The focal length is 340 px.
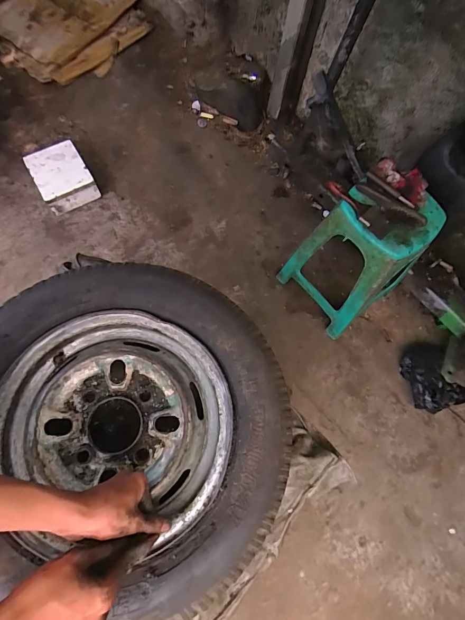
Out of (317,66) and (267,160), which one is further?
(267,160)

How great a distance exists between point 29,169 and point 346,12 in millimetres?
1253

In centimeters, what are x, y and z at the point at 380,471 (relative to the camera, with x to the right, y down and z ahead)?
(47.6, 52.0, 108.4)

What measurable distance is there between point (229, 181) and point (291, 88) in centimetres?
43.4

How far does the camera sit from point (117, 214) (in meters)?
1.353

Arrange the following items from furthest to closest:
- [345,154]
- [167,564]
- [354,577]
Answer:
[345,154] → [354,577] → [167,564]

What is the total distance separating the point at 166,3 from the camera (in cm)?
156.3

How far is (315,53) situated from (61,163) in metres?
1.038

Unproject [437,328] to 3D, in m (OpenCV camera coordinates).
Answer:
(0.752, 0.069, 1.236)

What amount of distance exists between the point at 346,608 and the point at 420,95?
1549mm

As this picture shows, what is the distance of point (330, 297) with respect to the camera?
1.395 meters

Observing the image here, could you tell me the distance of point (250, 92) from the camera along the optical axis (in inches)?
55.88

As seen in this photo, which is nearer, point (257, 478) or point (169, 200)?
point (257, 478)

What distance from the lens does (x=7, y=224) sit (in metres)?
1.401

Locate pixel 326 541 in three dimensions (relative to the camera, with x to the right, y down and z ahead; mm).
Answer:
(280, 690, 1008)

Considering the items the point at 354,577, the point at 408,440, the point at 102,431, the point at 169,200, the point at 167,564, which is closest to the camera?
the point at 167,564

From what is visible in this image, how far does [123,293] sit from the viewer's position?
521 millimetres

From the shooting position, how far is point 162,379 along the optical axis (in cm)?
50.1

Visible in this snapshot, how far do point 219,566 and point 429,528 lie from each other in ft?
3.044

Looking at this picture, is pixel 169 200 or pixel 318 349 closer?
pixel 318 349

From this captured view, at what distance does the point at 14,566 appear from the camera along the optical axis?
16.20 inches

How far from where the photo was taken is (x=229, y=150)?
4.800 feet

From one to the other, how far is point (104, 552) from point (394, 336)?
114.7cm
